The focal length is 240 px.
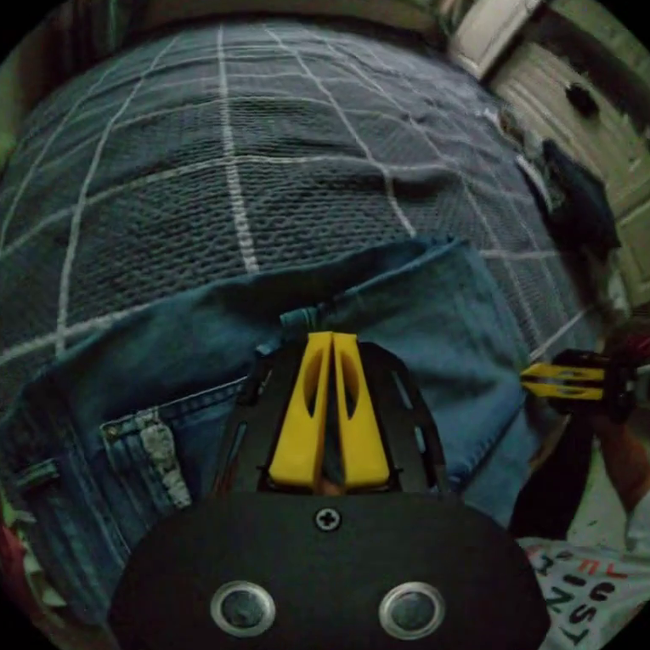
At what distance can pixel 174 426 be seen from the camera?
0.523ft

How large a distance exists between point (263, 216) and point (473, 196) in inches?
19.51

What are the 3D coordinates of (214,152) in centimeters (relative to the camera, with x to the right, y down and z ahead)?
(-16.9, -26.5, 29.2)

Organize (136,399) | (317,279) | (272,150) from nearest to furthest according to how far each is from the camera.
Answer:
(136,399)
(317,279)
(272,150)

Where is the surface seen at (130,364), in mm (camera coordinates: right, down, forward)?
(-162, 31, 159)

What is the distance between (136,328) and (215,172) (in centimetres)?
24.7

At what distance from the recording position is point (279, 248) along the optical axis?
0.28m

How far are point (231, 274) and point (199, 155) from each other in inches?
8.80

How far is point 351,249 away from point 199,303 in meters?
0.20

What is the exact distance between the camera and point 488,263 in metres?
0.39

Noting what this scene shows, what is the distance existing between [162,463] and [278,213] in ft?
0.98

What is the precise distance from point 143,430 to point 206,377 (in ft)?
0.23

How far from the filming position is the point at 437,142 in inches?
20.12

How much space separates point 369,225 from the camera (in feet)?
1.08

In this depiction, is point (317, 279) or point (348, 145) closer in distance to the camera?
point (317, 279)

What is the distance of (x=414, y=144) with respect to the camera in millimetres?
464

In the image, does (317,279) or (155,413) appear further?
(317,279)

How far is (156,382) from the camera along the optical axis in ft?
0.54

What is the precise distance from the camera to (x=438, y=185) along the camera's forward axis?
417mm

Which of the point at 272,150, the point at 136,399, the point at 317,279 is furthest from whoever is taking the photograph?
the point at 272,150

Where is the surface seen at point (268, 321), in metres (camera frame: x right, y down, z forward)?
(-0.052, -0.003, 0.220)

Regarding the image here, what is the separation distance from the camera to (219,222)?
0.858 ft
